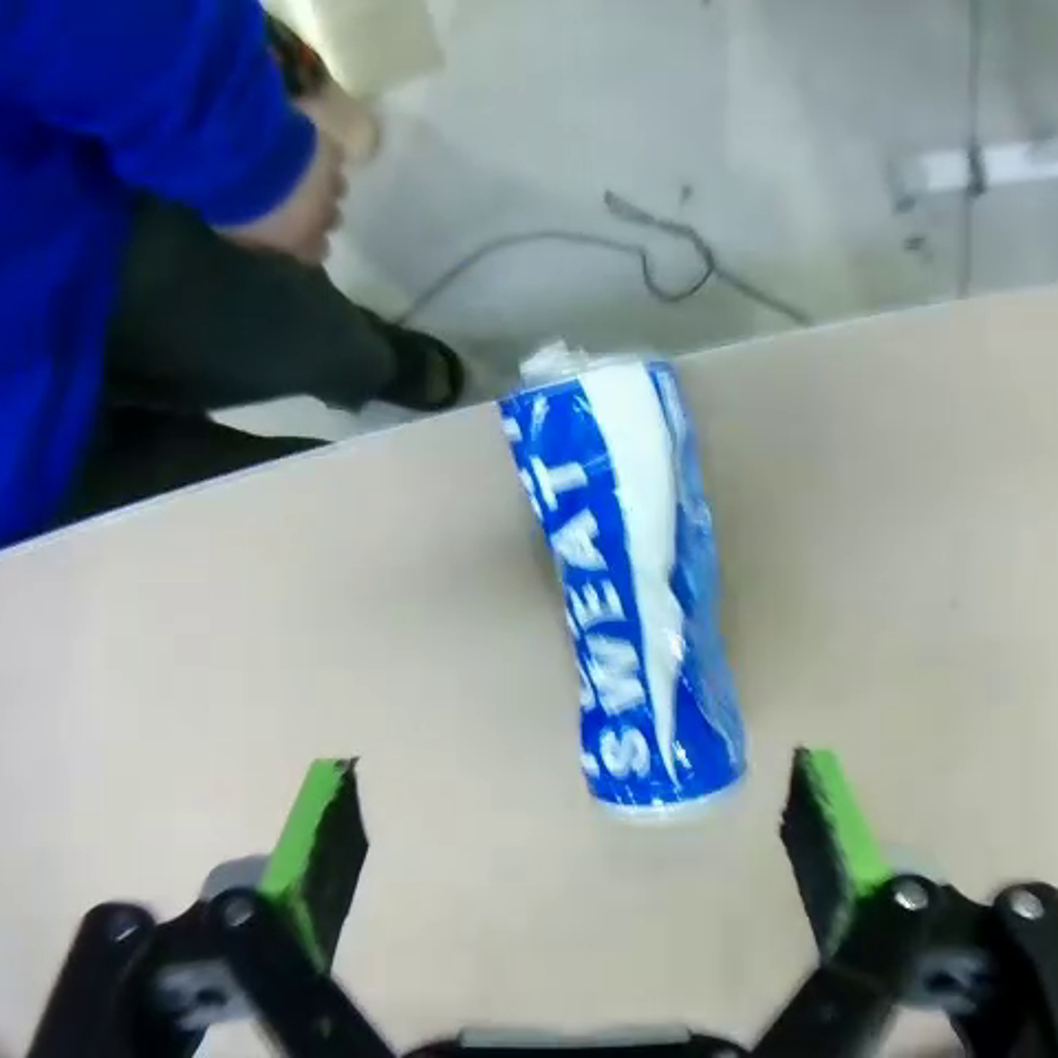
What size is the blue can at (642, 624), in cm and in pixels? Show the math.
Actual size: about 12.6 cm
Edge pixels: (584, 369), (684, 805)
Apparent size = sqrt((684 - 584)^2 + (805 - 369)^2) = 447 px
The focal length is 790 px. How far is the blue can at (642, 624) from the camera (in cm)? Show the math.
Depth = focal length * actual size / apparent size = 790 * 12.6 / 447 = 22.3 cm
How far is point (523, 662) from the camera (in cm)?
27.2
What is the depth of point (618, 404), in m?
0.209
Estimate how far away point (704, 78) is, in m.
1.020
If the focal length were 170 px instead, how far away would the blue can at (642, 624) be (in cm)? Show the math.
Depth = focal length * actual size / apparent size = 170 * 12.6 / 447 = 4.8 cm
